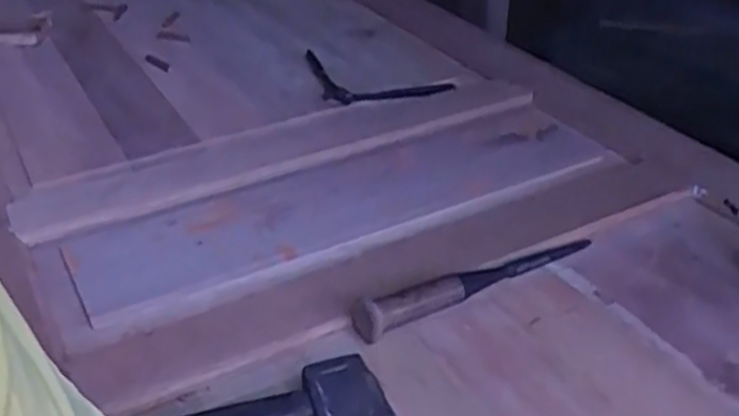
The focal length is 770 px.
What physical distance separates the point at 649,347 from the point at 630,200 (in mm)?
267

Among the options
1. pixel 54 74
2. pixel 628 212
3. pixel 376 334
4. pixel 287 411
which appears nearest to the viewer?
pixel 287 411

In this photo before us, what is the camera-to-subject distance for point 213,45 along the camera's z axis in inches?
60.28

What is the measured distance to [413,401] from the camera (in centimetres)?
72.5

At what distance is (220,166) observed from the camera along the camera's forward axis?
112.7cm

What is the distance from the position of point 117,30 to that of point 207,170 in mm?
611

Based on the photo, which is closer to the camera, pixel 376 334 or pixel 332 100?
pixel 376 334

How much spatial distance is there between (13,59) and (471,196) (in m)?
0.946

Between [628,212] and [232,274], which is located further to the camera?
[628,212]

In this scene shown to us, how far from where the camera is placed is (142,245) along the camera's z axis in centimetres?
94.6

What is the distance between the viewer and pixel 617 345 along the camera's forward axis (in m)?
0.791

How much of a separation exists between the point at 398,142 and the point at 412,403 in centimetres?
49.4

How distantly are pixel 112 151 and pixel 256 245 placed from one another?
0.341 m

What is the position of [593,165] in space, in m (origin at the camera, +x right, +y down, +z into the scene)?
(0.309, -0.059, 1.063)

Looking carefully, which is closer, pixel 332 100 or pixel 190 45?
pixel 332 100

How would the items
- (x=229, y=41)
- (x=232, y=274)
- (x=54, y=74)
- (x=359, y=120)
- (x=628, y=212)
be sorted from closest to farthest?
1. (x=232, y=274)
2. (x=628, y=212)
3. (x=359, y=120)
4. (x=54, y=74)
5. (x=229, y=41)

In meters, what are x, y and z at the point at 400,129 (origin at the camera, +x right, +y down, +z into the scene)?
(0.046, -0.116, 1.148)

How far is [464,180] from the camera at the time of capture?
1.058 m

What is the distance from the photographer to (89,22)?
1596mm

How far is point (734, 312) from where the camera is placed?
0.842 metres

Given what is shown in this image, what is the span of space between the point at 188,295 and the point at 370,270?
0.205m

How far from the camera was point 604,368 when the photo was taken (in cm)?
76.1

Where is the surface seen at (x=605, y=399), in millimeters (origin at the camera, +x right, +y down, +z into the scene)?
(223, 181, 729)
